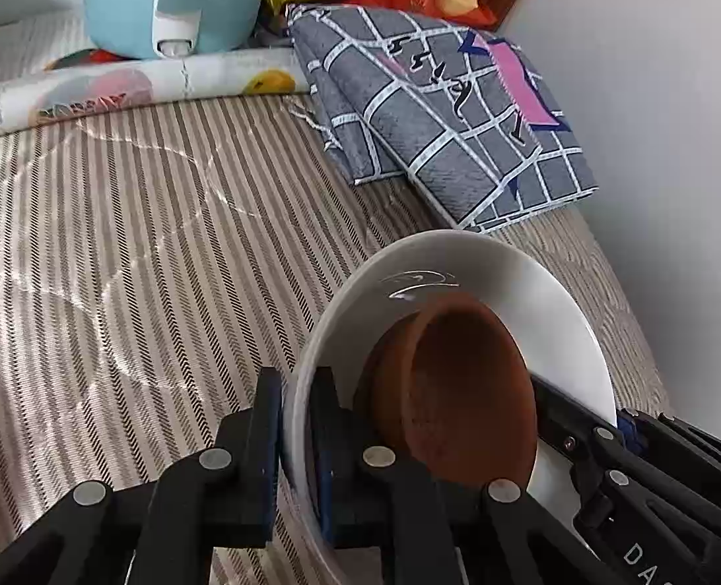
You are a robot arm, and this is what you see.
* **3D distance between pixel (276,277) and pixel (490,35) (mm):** 326
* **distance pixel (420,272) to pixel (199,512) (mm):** 94
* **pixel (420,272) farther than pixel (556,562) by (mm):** 73
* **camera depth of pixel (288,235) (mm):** 216
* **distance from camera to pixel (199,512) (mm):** 60
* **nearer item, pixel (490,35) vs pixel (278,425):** pixel (278,425)
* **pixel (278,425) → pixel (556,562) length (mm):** 68
